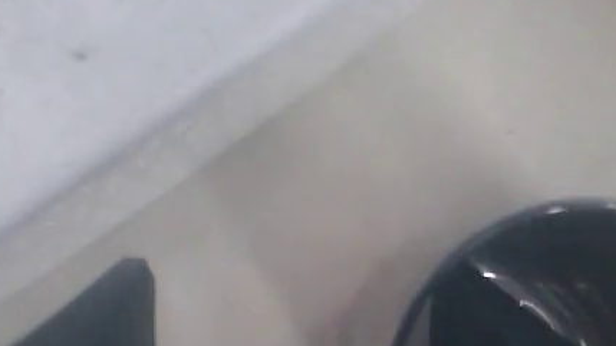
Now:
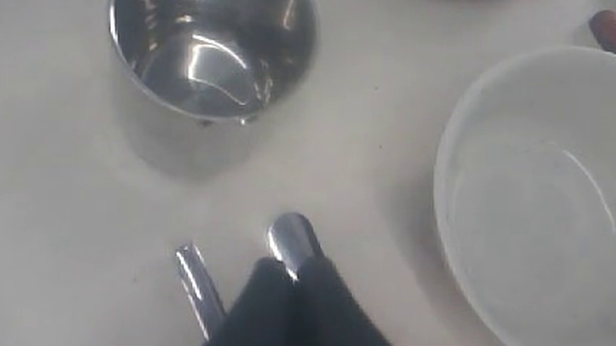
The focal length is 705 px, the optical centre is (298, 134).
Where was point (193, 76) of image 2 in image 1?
hidden
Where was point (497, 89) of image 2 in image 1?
out of view
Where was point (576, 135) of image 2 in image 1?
out of view
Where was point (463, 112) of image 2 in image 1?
out of view
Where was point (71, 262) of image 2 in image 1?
out of view
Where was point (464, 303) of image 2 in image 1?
out of view
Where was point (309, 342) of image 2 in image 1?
on the gripper
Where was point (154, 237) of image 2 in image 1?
out of view
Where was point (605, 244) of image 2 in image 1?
out of view
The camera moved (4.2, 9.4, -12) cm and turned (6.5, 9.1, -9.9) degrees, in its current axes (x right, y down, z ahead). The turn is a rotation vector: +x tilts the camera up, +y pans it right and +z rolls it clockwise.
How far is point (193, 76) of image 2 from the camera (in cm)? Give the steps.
Same point in image 1: hidden, so can't triangulate
Depth by eye ≈ 30.1 cm
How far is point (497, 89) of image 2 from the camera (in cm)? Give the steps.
Same point in image 1: out of view, so can't triangulate
Depth by eye ≈ 28.2 cm
